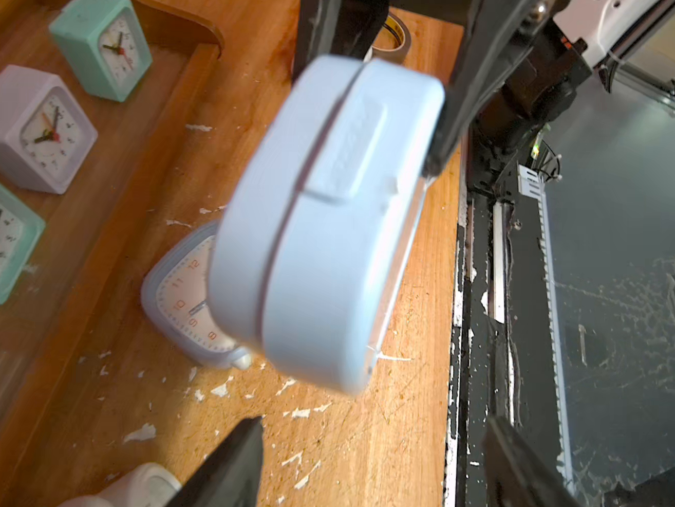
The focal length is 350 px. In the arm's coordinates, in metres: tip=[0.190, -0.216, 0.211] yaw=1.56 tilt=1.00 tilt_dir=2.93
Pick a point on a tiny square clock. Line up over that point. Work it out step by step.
Tiny square clock: at (26, 127)
Going straight down, the gripper lands at: (293, 438)
Offset right in the image ~ -0.197 m
Offset up in the image ~ 0.165 m
Image right, in the arm's axes = (cos(yaw), sin(yaw)) = (cos(1.56), sin(1.56)) = (0.011, 1.000)
Image up, in the arm's axes = (-sin(yaw), cos(yaw)) = (-1.000, 0.011)
Move = offset right * image right + offset up * image up = -0.197 * (0.011, 1.000) + 0.165 * (-1.000, 0.011) = (-0.167, -0.195) m
Goal = tip + move = (0.190, -0.216) + (-0.167, -0.195) = (0.023, -0.411) m
Distance to move = sqrt((-0.167)**2 + (-0.195)**2) = 0.257 m
Lined up before the move (within 0.02 m)? 0.257 >= 0.02, so no
